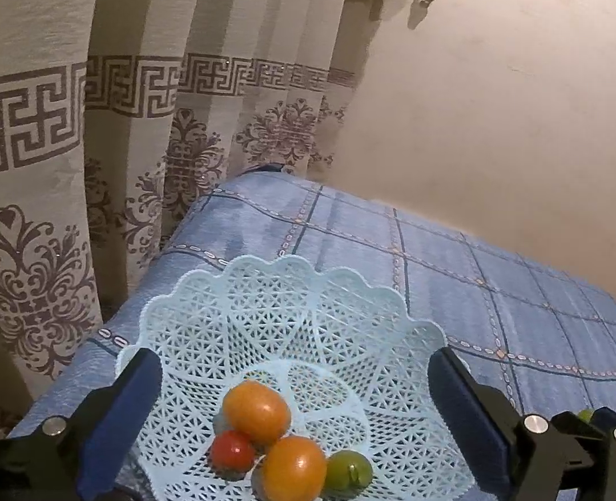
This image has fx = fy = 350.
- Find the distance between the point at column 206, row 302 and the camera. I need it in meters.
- Looks like 0.235 m.
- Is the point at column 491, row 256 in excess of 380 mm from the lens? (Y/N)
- Y
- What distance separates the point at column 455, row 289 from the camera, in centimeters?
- That's 40.3 cm.
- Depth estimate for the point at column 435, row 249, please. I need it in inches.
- Close to 18.9 in.
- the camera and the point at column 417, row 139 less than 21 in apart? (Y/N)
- N
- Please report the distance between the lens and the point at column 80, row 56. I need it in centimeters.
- Looks like 13.8 cm.
